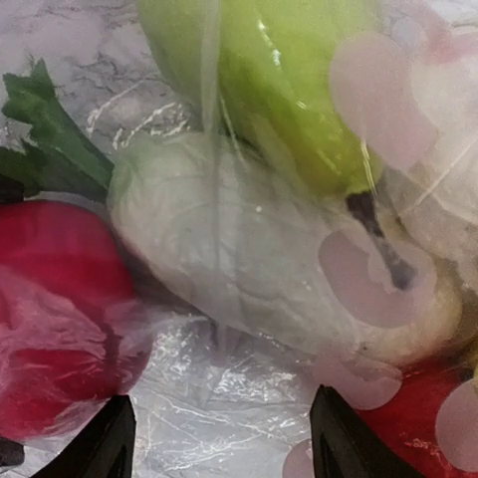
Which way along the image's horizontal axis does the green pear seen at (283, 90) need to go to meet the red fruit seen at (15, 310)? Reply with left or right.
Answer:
left
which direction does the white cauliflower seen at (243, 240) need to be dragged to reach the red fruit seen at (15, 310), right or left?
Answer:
left
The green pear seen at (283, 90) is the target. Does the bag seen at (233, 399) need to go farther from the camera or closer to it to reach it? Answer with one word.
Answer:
closer
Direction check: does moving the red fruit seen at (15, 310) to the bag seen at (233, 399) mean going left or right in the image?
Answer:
right
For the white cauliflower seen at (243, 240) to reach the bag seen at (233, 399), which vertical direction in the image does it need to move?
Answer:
down
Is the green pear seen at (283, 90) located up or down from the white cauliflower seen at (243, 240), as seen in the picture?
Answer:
up
